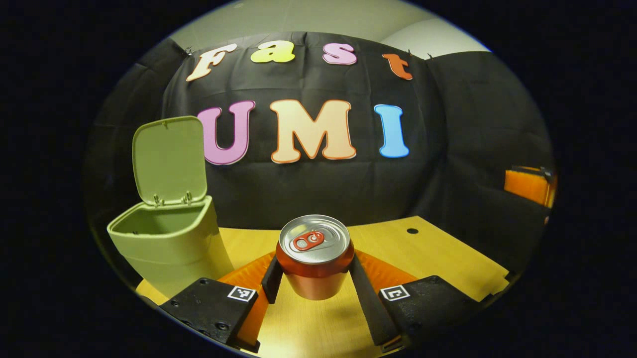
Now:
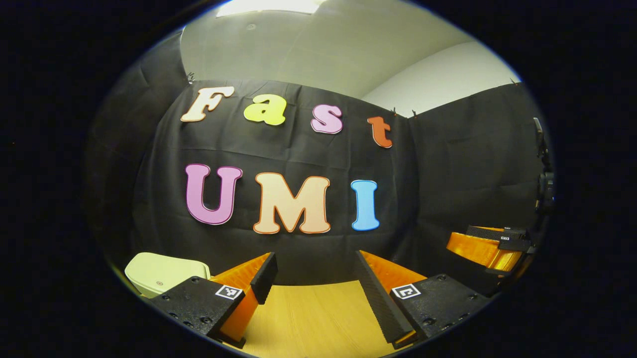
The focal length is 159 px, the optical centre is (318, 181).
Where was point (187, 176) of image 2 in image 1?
[199, 122]
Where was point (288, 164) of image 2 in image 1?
[304, 92]
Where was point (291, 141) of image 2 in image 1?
[304, 73]
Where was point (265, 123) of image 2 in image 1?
[274, 62]
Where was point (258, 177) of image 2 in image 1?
[272, 105]
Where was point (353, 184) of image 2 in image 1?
[376, 108]
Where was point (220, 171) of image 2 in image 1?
[232, 108]
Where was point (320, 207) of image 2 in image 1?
[343, 129]
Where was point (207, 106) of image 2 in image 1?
[211, 63]
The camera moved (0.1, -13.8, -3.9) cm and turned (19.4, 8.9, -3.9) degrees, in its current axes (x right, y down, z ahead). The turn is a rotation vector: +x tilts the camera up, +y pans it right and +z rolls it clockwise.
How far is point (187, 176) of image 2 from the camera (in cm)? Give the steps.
In image 1: (199, 122)
Lens distortion: too large to triangulate
Estimated depth ~ 56.3 cm
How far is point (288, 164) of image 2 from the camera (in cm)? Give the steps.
In image 1: (304, 92)
Lens distortion: too large to triangulate
Estimated depth ~ 71.9 cm
